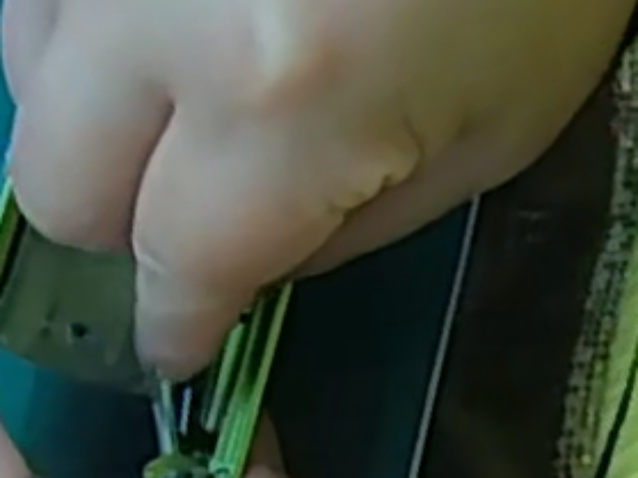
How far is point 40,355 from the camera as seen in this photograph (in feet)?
0.904

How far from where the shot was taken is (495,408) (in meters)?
0.336

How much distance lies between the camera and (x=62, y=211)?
223mm

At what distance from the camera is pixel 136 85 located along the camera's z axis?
205mm

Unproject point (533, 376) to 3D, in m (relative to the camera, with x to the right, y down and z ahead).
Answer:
(0.048, 0.031, 0.337)

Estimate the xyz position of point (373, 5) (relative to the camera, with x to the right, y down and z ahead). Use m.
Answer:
(0.007, -0.029, 0.190)

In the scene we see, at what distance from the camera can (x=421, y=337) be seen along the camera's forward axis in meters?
0.290

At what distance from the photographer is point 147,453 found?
277 millimetres

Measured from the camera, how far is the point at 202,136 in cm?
20.1

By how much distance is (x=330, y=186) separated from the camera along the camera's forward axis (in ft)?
0.666

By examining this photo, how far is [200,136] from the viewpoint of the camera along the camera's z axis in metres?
0.202
